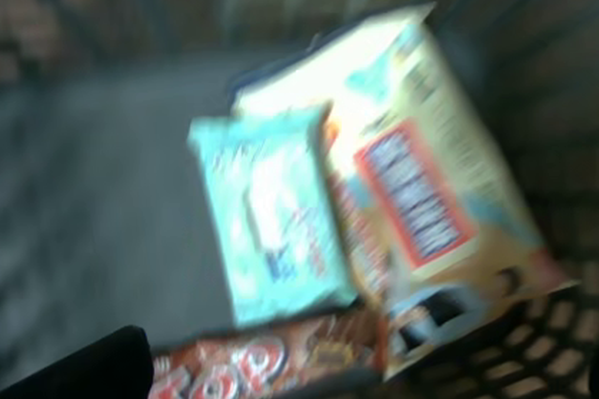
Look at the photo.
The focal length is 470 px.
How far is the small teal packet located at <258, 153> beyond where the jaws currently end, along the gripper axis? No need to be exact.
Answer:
20 cm.
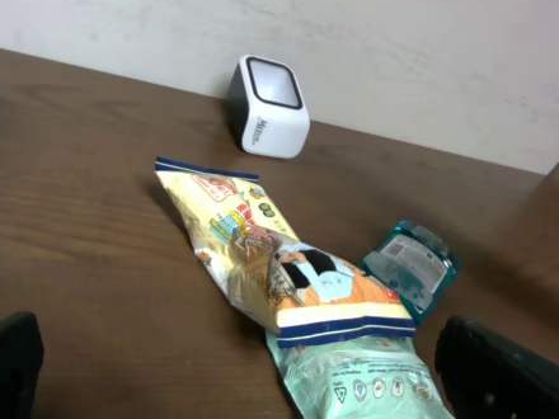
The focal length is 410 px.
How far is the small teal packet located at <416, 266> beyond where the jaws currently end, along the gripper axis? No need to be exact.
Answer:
24 cm.
